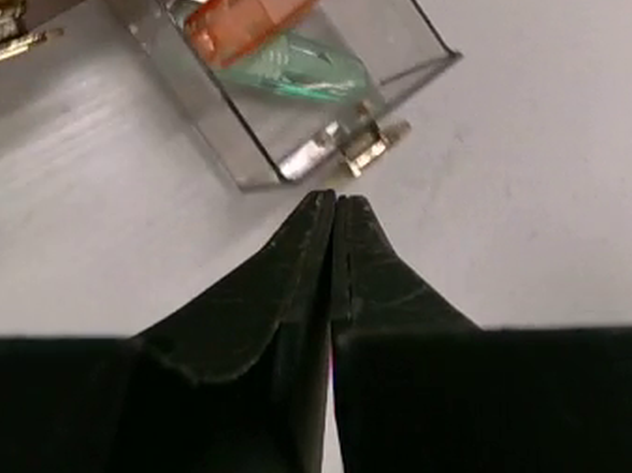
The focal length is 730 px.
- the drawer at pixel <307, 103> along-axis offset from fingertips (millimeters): 121
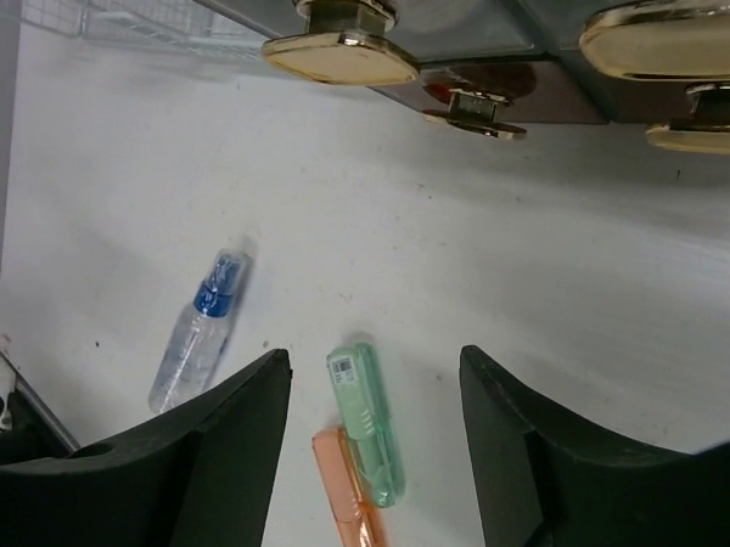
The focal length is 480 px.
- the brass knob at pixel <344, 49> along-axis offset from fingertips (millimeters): 32
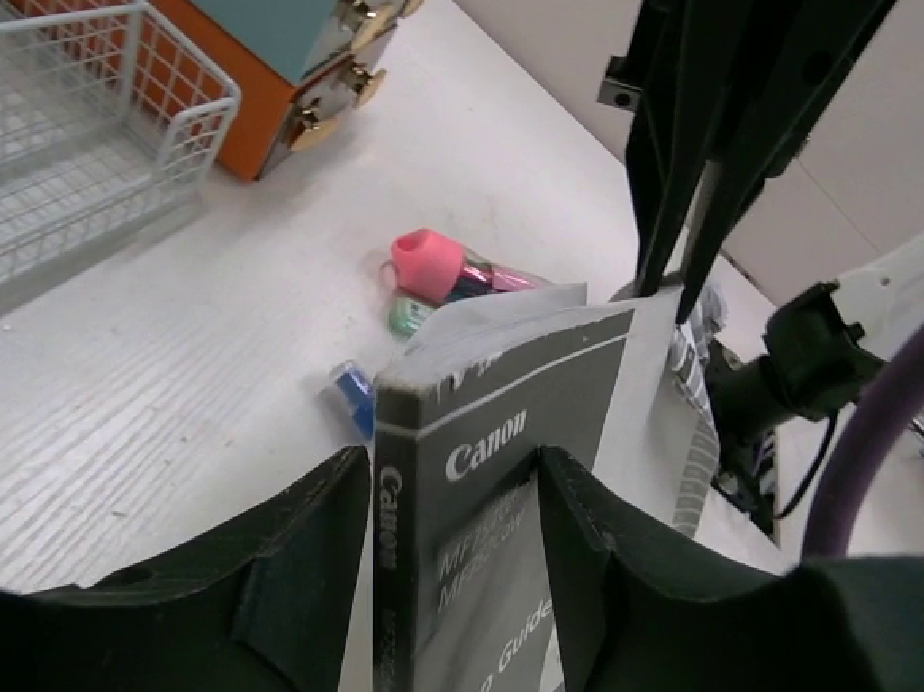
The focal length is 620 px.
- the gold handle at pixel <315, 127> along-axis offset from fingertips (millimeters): 285
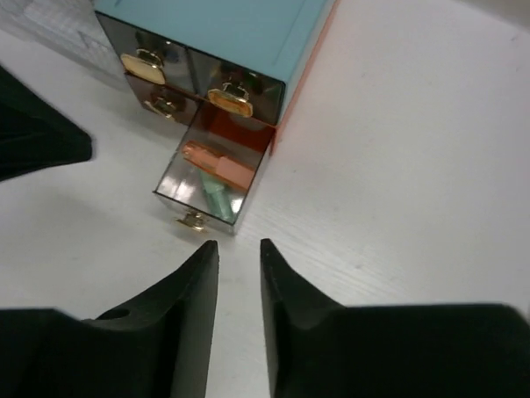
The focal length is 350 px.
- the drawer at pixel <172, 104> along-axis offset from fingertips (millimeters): 228
